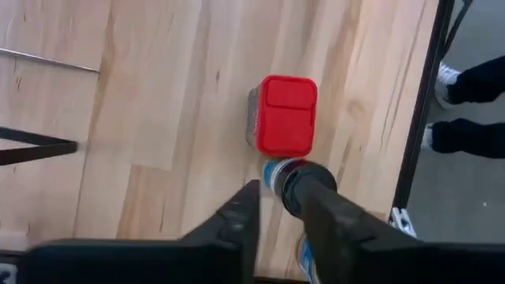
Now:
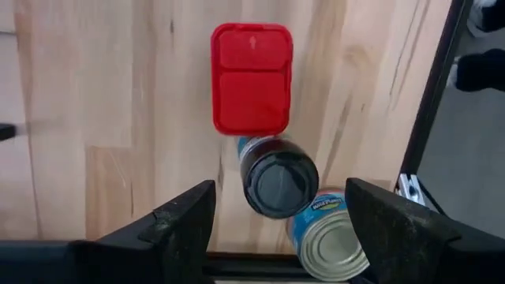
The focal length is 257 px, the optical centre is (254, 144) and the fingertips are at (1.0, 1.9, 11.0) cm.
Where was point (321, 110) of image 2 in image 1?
[328, 148]
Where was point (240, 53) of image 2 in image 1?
[281, 95]
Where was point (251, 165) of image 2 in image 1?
[285, 178]
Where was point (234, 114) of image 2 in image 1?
[275, 139]
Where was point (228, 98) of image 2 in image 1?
[270, 126]
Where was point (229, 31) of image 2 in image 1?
[275, 80]
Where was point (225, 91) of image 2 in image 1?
[269, 121]
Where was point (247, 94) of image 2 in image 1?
[284, 124]
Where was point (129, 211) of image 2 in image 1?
[158, 224]
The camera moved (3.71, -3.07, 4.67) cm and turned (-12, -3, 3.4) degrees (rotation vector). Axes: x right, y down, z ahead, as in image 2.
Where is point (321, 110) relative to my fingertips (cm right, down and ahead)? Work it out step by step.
Match in image 1: (328, 148)
Lens distortion: small
With the camera's turn undone = (328, 148) rotated by (12, 3, -3.4) degrees = (343, 88)
Disparity in x = 343 - 321 = 22 px
Pixels from centre = 343 - 254 = 89 px
Depth = (focal length * move right - pixels from centre * move ahead) / disparity = (257 * 3.71 - 89 * 4.67) / 22 = (953.47 - 415.63) / 22 = 537.84 / 22 = 24.4 cm
Right of the camera = (x - centre x) * depth / focal length = (321 - 254) * 24.4 / 257 = 6.4 cm
Down from the camera = (y - centre y) * depth / focal length = (110 - 144) * 24.4 / 257 = -3.2 cm
Offset = (right, down, depth) - fingertips = (6.4, -3.2, 24.4) - (1.0, 1.9, 11.0) = (5.4, -5.1, 13.4) cm
Between the fingers? no
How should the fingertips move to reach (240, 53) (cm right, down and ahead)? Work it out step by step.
Match in image 1: (281, 95)
Lens distortion: small
With the camera's turn undone = (281, 95) rotated by (12, 3, -3.4) degrees = (292, 33)
Disparity in x = 292 - 240 = 52 px
Pixels from centre = 292 - 254 = 38 px
Depth = (focal length * move right - pixels from centre * move ahead) / disparity = (257 * 3.71 - 38 * 4.67) / 52 = (953.47 - 177.46) / 52 = 776.01 / 52 = 14.9 cm
Right of the camera = (x - centre x) * depth / focal length = (240 - 254) * 14.9 / 257 = -0.8 cm
Down from the camera = (y - centre y) * depth / focal length = (53 - 144) * 14.9 / 257 = -5.3 cm
Offset = (right, down, depth) - fingertips = (-0.8, -5.3, 14.9) - (1.0, 1.9, 11.0) = (-1.8, -7.2, 3.9) cm
Between the fingers? no
